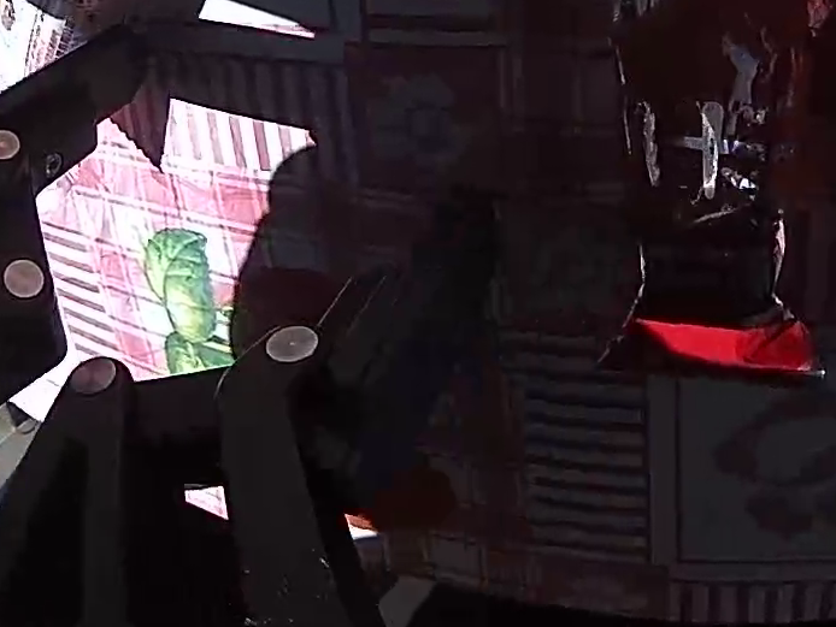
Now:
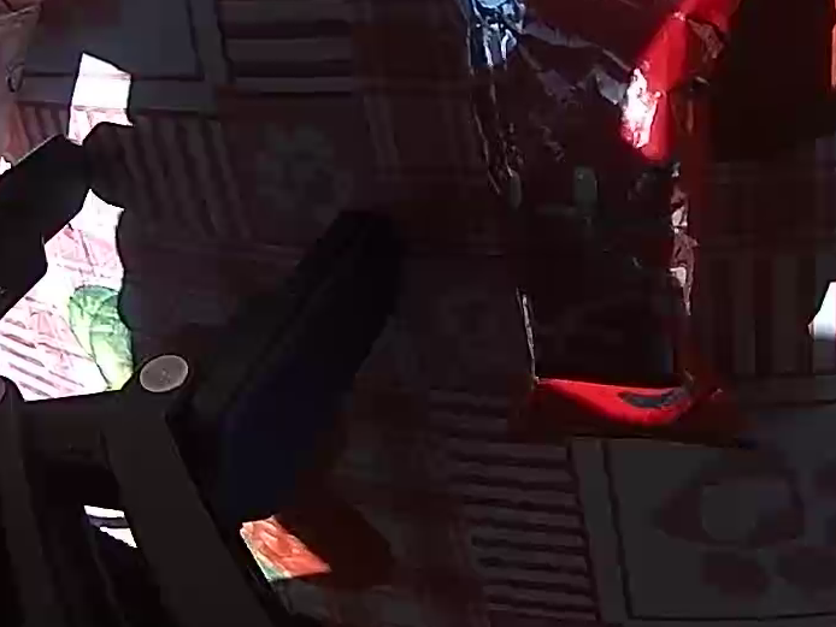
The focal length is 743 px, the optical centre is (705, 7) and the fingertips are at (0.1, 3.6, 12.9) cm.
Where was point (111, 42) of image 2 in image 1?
out of view
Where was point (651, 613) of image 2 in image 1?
[698, 556]
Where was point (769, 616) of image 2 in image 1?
[806, 561]
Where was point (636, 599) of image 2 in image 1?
[686, 541]
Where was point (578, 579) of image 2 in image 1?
[634, 519]
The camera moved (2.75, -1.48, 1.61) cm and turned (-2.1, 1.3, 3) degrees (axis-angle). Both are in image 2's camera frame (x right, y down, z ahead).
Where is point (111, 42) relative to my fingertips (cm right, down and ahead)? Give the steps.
Same point in image 1: out of view, so can't triangulate
Estimated depth ≈ 11.0 cm
Right of the camera ≈ -11.6 cm
Down from the camera ≈ 0.7 cm
From the fingertips = (right, down, depth) - fingertips = (-11.6, 0.7, 11.0) - (0.1, 3.6, 12.9) = (-11.7, -2.9, -1.9) cm
Between the fingers? no
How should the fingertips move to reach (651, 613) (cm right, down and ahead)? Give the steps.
Same point in image 1: (698, 556)
Lens distortion: too large to triangulate
Estimated depth ≈ 14.6 cm
Right of the camera ≈ -1.4 cm
Down from the camera ≈ 15.9 cm
From the fingertips = (right, down, depth) - fingertips = (-1.4, 15.9, 14.6) - (0.1, 3.6, 12.9) = (-1.5, 12.3, 1.7) cm
Between the fingers? no
